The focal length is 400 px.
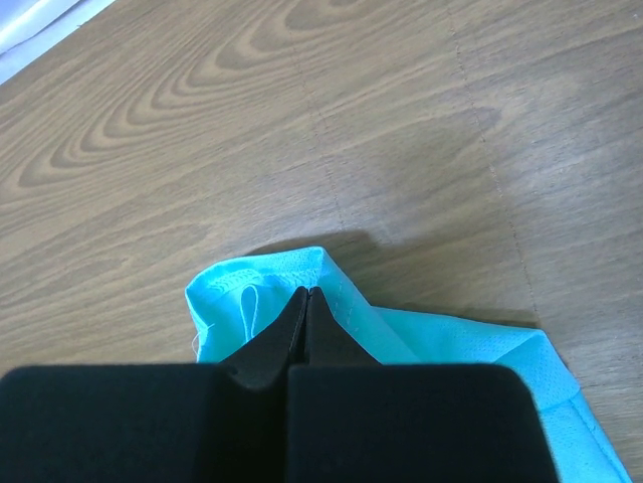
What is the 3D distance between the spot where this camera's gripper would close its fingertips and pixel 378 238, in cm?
5.1

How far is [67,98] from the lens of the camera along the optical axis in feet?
0.788

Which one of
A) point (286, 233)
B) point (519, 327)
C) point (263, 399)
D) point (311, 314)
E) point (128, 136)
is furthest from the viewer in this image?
point (128, 136)

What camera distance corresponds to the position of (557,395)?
15.6cm

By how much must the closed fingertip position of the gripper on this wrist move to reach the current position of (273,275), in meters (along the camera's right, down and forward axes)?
(-0.018, -0.004, 0.043)

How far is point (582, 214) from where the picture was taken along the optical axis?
0.153 m

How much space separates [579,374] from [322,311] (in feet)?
0.393

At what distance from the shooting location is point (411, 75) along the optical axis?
169mm

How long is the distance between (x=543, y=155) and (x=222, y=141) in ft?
0.492

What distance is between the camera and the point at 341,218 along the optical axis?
18.8cm

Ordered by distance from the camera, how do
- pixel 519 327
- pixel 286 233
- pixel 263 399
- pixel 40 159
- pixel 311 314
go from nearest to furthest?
pixel 263 399
pixel 311 314
pixel 519 327
pixel 286 233
pixel 40 159

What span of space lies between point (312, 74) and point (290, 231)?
75mm

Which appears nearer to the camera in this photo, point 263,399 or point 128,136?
point 263,399

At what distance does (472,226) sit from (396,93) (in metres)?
0.067

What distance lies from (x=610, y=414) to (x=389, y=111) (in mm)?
156

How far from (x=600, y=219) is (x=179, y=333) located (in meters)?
0.218

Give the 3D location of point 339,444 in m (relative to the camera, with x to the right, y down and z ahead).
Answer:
(0.001, 0.015, 0.030)

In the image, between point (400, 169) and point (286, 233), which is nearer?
point (400, 169)

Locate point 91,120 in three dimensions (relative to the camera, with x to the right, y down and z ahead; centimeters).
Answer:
(-14.0, -7.4, 23.6)

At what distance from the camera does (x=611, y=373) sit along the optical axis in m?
0.157

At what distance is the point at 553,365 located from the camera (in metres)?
0.158

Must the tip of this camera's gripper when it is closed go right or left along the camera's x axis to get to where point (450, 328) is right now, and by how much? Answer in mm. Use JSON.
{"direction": "right", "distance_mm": 61}

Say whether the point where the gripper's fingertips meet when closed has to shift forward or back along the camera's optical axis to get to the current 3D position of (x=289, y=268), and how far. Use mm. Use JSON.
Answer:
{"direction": "forward", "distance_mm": 39}

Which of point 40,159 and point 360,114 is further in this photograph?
point 40,159

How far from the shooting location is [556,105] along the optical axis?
152mm

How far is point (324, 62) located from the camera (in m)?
0.182

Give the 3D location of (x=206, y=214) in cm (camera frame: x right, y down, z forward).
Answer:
(-6.4, -1.6, 21.5)
